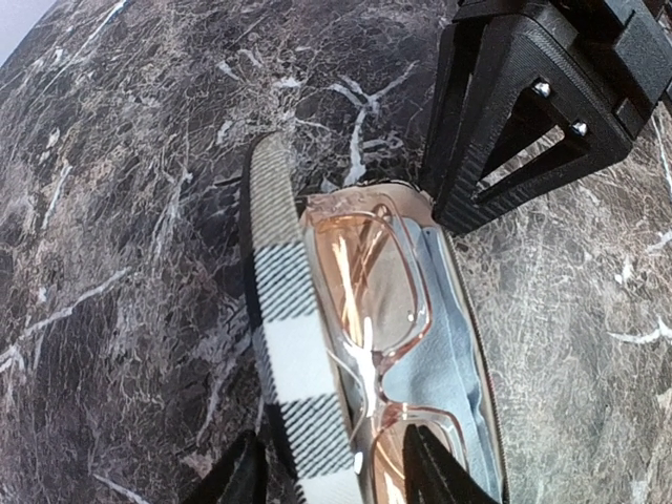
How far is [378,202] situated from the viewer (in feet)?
0.443

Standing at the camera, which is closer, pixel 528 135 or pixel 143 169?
pixel 528 135

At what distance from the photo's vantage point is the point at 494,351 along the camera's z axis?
5.61 inches

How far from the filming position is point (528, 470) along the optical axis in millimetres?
125

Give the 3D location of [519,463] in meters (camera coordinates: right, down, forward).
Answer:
(0.086, 0.094, 0.126)

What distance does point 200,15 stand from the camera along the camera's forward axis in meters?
0.214

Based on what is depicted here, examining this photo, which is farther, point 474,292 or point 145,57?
point 145,57

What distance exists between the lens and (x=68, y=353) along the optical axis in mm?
146

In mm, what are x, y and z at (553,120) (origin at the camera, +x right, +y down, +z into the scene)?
(78, -46, 101)

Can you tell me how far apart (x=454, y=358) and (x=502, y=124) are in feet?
0.265

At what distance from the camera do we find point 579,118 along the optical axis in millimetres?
91

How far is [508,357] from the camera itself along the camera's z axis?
14.1 centimetres

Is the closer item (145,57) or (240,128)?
(240,128)

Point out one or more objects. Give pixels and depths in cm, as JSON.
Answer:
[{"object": "light blue cloth", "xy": [446, 348], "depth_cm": 12.0}]

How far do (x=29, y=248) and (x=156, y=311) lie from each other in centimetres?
10.4

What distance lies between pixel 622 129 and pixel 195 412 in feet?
0.651

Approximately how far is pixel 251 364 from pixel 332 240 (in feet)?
0.211

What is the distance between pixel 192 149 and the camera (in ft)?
0.580
